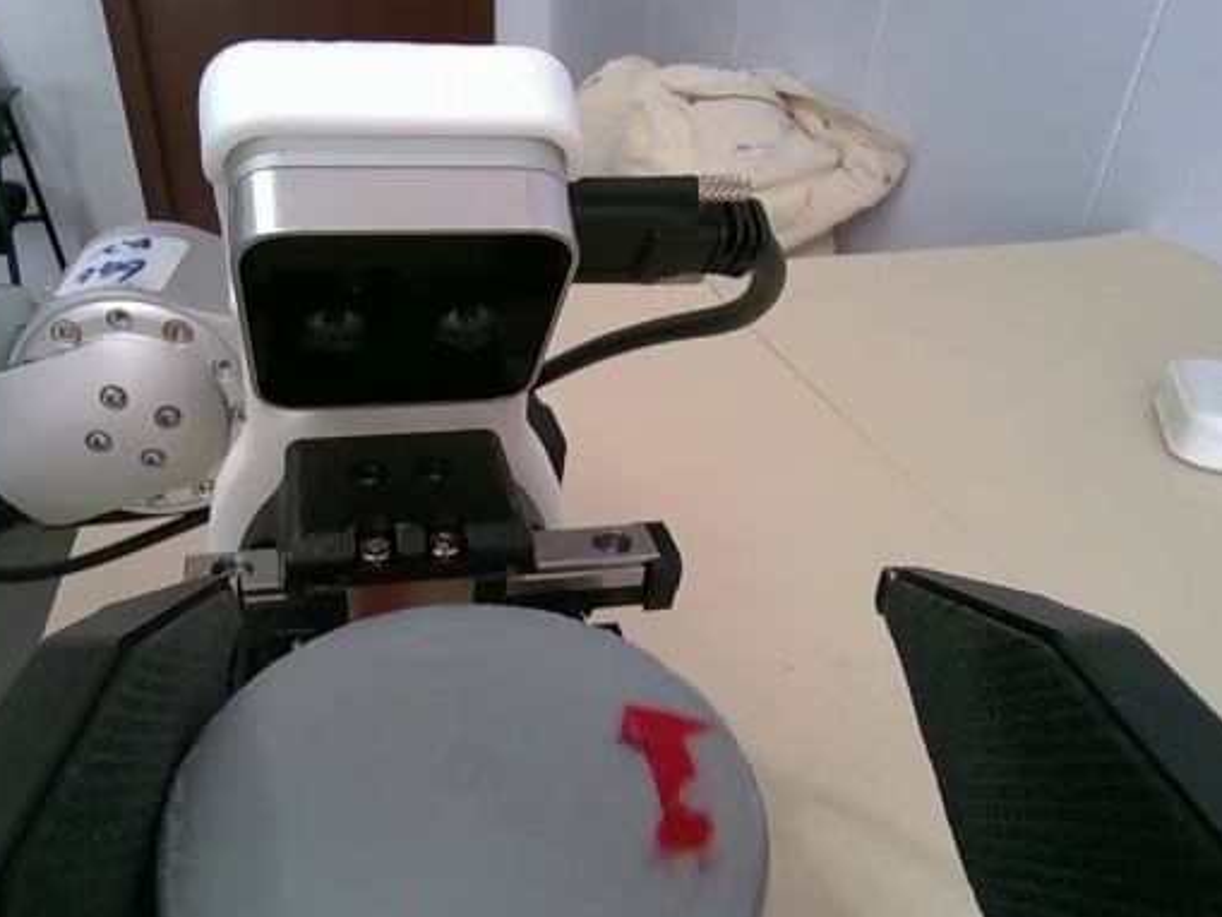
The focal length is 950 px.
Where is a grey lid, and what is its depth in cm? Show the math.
Location: (423, 898)
Edge pixels: (162, 858), (764, 858)
Apparent size = 764 - 162 = 602 px
Actual size ≈ 4.7 cm
Distance from the camera = focal length * actual size / apparent size = 950 * 4.7 / 602 = 7.4 cm
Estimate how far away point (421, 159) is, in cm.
11.3
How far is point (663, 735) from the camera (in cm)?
8.0
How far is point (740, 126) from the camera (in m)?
1.082
